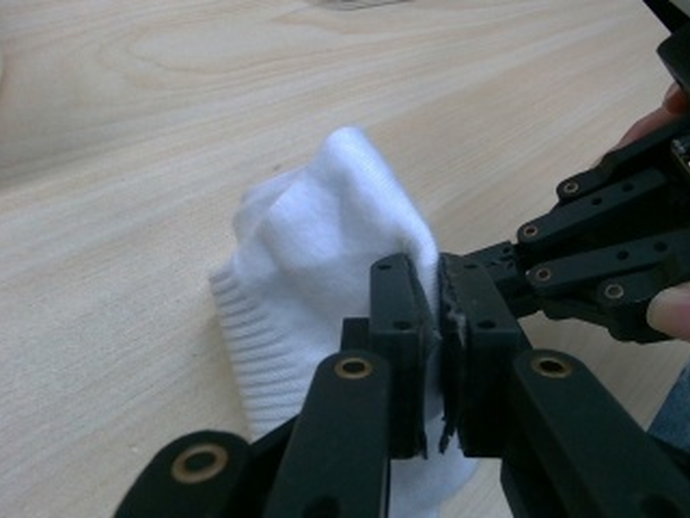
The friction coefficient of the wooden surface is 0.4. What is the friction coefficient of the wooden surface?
0.4
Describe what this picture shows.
Black gripper jaws pinch a white piece of fabric with a ribbed edge on a light wooden surface, while another black gripper reaches in from the right, near a person's fingers.
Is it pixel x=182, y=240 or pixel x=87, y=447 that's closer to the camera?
pixel x=87, y=447
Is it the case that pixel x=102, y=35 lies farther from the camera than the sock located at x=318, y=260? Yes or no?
Yes
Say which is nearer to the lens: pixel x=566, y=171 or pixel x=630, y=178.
pixel x=630, y=178
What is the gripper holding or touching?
A white, ribbed-edge fabric item
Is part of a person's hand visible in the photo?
Yes, at the right edge
